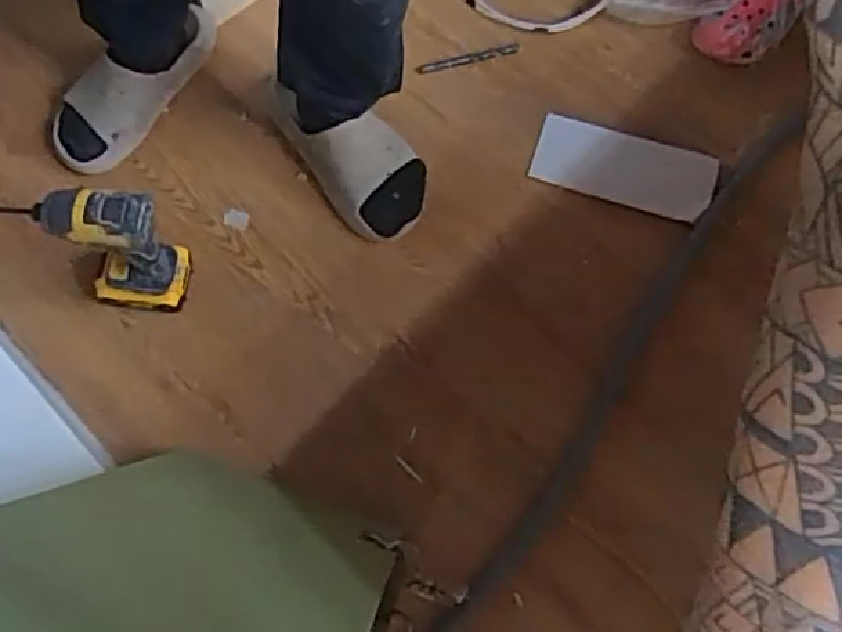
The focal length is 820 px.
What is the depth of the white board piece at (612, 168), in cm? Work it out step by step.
Opposite edges: (535, 146), (714, 194)
Actual size ~ 25.5 cm
Size in pixels = sqrt((714 - 535)**2 + (194 - 146)**2) = 185 px
Depth = focal length * actual size / size in pixels = 820 * 25.5 / 185 = 113.0 cm
